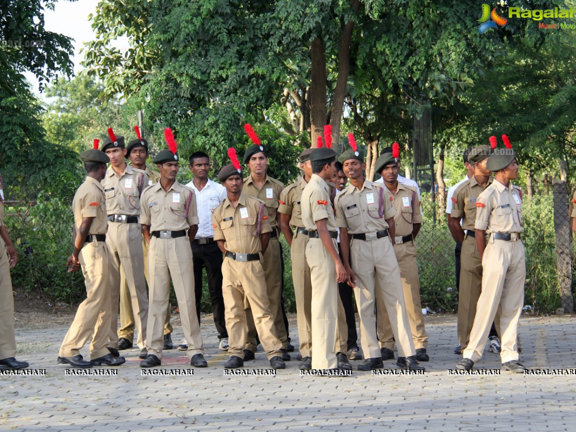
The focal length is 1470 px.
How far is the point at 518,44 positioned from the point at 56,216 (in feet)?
37.5

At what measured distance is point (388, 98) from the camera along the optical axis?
4119 centimetres

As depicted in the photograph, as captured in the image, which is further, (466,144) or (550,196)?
(466,144)

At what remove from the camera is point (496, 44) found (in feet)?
94.5

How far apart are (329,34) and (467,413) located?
1901 centimetres

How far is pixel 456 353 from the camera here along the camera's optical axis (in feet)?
54.5

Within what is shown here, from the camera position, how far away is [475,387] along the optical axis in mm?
13208

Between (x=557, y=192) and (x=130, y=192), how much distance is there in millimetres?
7835

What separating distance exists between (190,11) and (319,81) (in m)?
6.35

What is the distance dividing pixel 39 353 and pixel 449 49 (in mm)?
13464

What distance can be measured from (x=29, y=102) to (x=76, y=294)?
746cm

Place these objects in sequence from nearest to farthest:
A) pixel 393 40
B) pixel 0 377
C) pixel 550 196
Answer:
pixel 0 377, pixel 550 196, pixel 393 40

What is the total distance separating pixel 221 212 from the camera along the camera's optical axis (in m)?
15.6

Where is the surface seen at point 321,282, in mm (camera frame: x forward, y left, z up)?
(14411, -329, -655)

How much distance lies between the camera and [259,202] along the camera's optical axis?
15579 mm

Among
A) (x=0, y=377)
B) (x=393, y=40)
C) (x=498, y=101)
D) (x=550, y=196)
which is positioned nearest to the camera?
(x=0, y=377)

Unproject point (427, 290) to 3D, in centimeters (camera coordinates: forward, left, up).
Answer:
(2324, -221, -118)

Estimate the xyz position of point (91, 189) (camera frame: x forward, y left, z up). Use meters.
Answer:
(15.38, 2.06, 0.27)

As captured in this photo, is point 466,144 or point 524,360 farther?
point 466,144

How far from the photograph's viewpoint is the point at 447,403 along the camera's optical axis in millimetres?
12051

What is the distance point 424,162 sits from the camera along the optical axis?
136ft

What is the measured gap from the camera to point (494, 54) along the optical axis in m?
28.7
